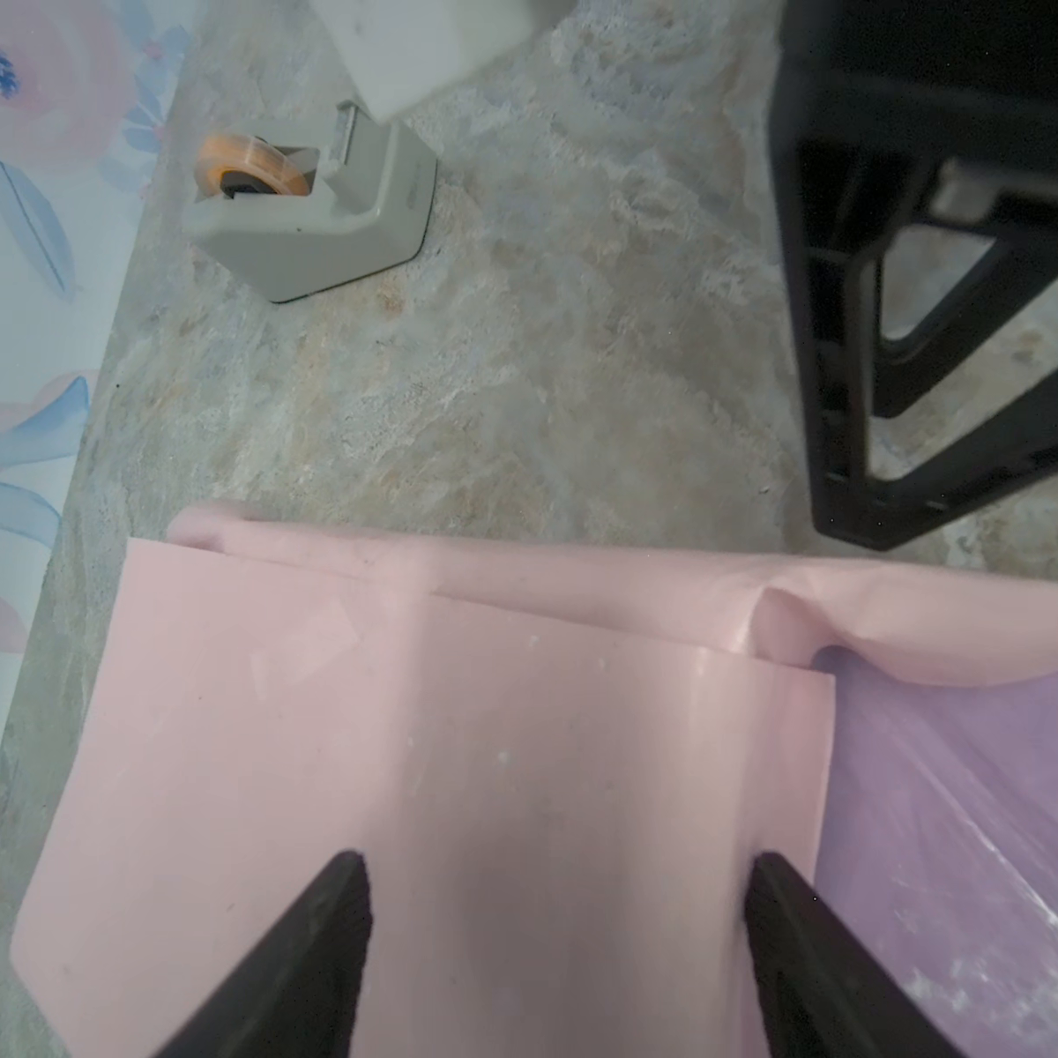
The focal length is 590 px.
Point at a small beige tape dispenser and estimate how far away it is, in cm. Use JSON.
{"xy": [309, 211], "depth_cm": 26.3}
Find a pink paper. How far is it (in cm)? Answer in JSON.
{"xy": [555, 773], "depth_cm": 9.4}
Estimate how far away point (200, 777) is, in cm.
15.0
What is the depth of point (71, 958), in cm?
16.6
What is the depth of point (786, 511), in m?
0.168
